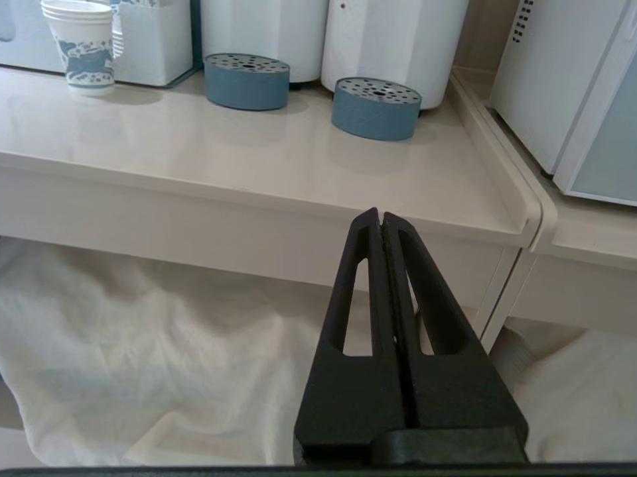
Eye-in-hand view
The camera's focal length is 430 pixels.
the surface at (124, 374) camera depth = 71.1 centimetres.
the surface at (99, 260) depth (from camera) = 74.3 centimetres.
range to the surface at (314, 198) = 40.8 centimetres.
the surface at (188, 429) camera range = 70.4 centimetres.
the surface at (28, 257) camera distance = 73.6 centimetres.
which nearer the surface at (79, 197) or the surface at (24, 58) = The surface at (79, 197).
